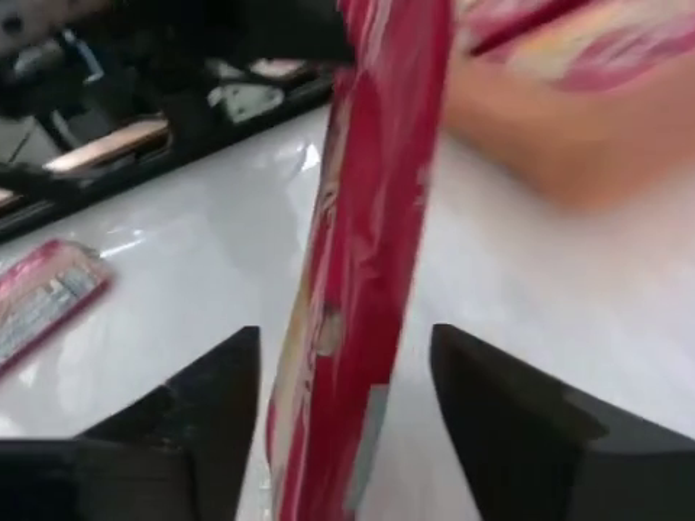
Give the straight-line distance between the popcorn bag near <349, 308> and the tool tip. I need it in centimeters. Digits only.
2.8

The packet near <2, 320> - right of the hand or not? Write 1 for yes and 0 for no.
0

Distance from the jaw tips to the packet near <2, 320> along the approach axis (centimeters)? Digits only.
18.5

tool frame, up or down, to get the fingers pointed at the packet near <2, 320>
down

